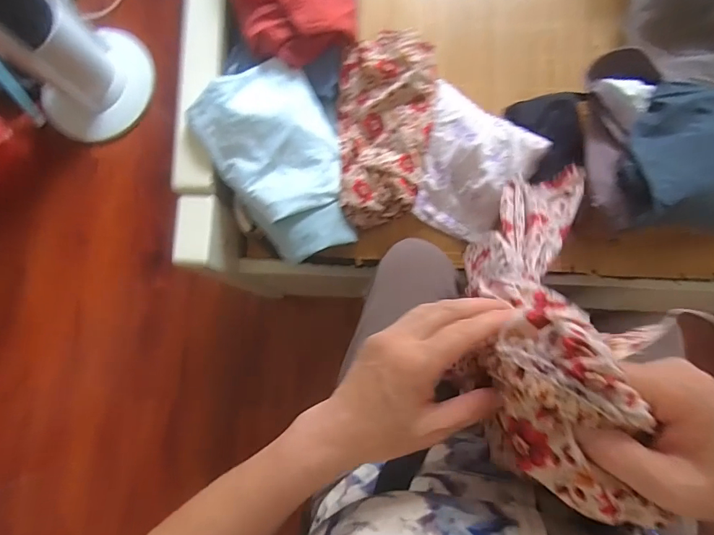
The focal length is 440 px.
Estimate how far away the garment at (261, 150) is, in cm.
60.0
